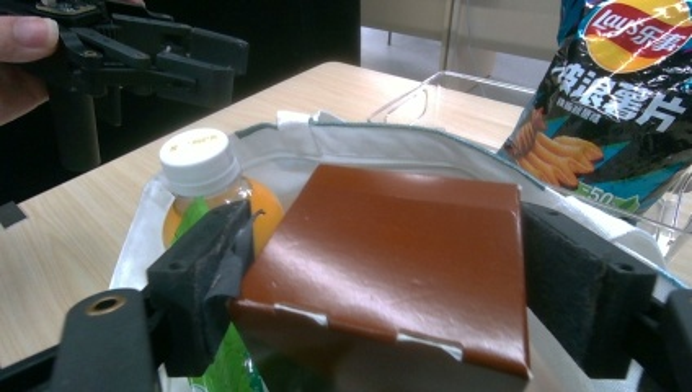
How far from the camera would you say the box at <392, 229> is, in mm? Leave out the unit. 79
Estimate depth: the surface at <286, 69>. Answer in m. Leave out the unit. 1.531
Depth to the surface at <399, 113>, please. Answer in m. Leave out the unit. 0.512
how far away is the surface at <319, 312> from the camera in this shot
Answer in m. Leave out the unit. 0.063
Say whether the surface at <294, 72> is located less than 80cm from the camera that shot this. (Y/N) N
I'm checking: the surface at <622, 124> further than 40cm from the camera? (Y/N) N
